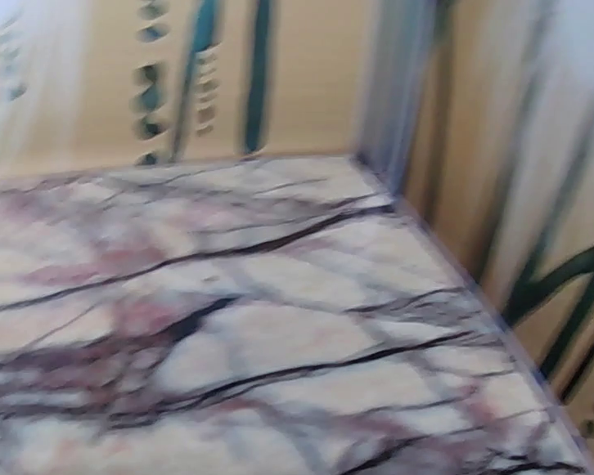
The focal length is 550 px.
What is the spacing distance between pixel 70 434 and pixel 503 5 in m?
0.38

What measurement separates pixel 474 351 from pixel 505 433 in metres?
0.06

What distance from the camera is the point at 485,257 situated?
0.41 m

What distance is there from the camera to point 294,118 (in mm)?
482

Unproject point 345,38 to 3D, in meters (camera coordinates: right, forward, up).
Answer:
(0.050, 0.457, 0.172)

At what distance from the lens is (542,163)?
0.34 metres

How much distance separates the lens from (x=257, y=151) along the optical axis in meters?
0.49

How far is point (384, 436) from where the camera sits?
0.792ft

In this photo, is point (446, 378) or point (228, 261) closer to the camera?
point (446, 378)

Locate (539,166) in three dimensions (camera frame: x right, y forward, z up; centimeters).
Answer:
(17.2, 34.7, 5.1)

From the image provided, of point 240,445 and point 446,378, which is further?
point 446,378

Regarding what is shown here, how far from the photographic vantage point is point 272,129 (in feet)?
1.57

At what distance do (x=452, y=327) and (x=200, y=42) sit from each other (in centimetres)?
28.0

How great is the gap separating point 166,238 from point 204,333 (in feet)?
0.29

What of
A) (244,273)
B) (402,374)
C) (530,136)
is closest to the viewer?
(402,374)

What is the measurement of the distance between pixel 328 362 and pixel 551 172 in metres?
0.20

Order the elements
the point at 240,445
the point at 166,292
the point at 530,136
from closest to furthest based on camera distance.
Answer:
1. the point at 240,445
2. the point at 166,292
3. the point at 530,136

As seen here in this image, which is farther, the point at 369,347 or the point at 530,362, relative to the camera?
the point at 530,362

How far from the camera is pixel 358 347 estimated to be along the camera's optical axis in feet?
0.94

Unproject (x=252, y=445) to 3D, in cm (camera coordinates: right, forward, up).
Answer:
(-1.7, 22.6, -8.9)

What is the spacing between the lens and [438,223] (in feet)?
1.54

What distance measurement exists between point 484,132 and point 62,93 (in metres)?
0.33

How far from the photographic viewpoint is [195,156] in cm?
46.3
